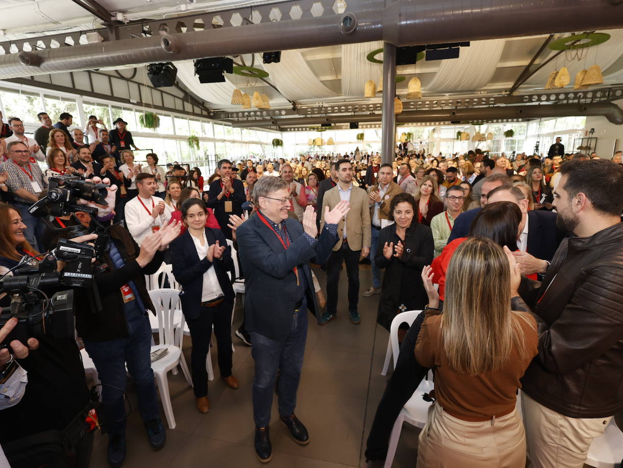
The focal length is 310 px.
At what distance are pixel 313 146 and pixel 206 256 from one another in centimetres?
2580

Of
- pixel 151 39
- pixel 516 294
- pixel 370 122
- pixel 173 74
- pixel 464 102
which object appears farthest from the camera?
pixel 370 122

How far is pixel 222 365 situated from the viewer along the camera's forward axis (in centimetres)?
256

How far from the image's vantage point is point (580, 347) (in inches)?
41.6

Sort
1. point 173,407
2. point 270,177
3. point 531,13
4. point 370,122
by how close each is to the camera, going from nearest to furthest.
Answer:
1. point 270,177
2. point 173,407
3. point 531,13
4. point 370,122

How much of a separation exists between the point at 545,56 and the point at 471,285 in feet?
45.2

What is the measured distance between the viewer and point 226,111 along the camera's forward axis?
18.5m

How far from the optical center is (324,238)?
5.89 feet

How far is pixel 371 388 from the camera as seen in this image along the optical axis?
249 centimetres

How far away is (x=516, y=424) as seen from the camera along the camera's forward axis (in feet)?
3.85

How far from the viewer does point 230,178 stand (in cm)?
455

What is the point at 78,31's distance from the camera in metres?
6.77

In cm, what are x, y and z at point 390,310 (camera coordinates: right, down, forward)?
(66, 63, 261)

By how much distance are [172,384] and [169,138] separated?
562 inches

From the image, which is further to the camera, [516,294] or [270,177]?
[270,177]

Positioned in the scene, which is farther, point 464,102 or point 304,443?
point 464,102

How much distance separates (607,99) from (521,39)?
751 cm

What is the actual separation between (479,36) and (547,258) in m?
3.42

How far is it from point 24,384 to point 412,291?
2.34 meters

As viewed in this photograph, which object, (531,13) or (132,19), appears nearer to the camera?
(531,13)

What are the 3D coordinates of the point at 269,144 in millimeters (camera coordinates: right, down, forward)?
(-3426, -7395, 26084)

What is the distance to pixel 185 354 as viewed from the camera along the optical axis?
2989 millimetres

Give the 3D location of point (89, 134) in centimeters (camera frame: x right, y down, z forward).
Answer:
(-516, -231, 743)
